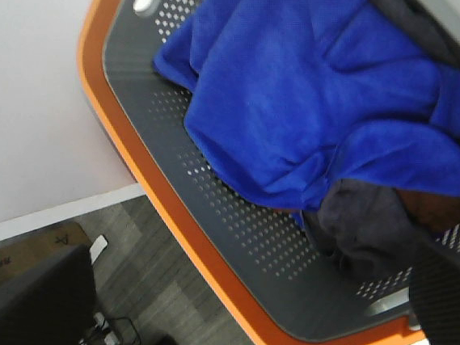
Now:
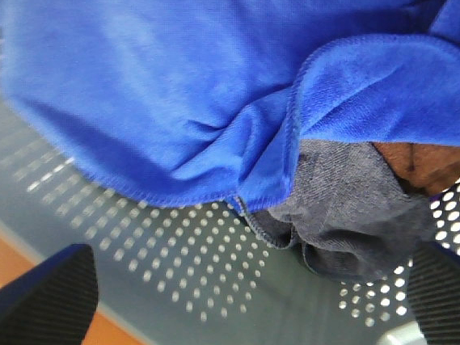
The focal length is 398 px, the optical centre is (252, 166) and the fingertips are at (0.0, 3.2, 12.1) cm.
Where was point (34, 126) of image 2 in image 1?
[196, 143]
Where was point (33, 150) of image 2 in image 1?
[193, 156]
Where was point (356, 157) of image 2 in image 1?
[382, 195]
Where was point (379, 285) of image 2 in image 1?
[385, 282]
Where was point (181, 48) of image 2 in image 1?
[284, 115]
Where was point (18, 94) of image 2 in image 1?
[192, 126]
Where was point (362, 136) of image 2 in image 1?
[387, 182]
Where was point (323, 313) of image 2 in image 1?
[342, 299]
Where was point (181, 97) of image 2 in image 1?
[279, 142]
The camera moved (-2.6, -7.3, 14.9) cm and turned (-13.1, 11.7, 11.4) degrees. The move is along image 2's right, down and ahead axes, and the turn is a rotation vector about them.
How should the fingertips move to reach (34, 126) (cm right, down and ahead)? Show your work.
Match in image 1: (196, 143)
Lens distortion: small
With the camera's turn undone = (196, 143) rotated by (13.1, -11.7, -11.4) degrees = (92, 67)
Disparity in y = 67 − 126 = -59 px
Pixels from centre = 67 − 166 = -99 px
Depth = (focal length × move down − pixels from centre × move ahead) ÷ disparity = (398 × (-7.3) − (-99) × 14.9) ÷ (-59) = (-2905.4 − (-1475.1)) ÷ (-59) = -1430.3 ÷ (-59) = 24.2 cm
Right of the camera ≈ -13.1 cm
Down from the camera ≈ -2.4 cm
Offset = (right, down, depth) − fingertips = (-13.1, -2.4, 24.2) − (0.0, 3.2, 12.1) = (-13.1, -5.6, 12.1) cm
If I closed now, would that point be between the fingertips? no
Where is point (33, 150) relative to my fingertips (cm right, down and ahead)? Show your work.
Match in image 1: (193, 156)
Lens distortion: small
With the camera's turn undone = (193, 156) rotated by (13.1, -11.7, -11.4) degrees = (93, 82)
Disparity in y = 82 − 150 = -68 px
Pixels from centre = 82 − 166 = -84 px
Depth = (focal length × move down − pixels from centre × move ahead) ÷ disparity = (398 × (-7.3) − (-84) × 14.9) ÷ (-68) = (-2905.4 − (-1251.6)) ÷ (-68) = -1653.8 ÷ (-68) = 24.3 cm
Right of the camera = (x − centre x) × depth ÷ focal length = (33 − 252) × 24.3 ÷ 398 = -13.4 cm
Down from the camera = (y − centre y) × depth ÷ focal length = (150 − 166) × 24.3 ÷ 398 = -1.0 cm
Offset = (right, down, depth) − fingertips = (-13.4, -1.0, 24.3) − (0.0, 3.2, 12.1) = (-13.4, -4.2, 12.2) cm
If I closed now, would that point be between the fingertips? no
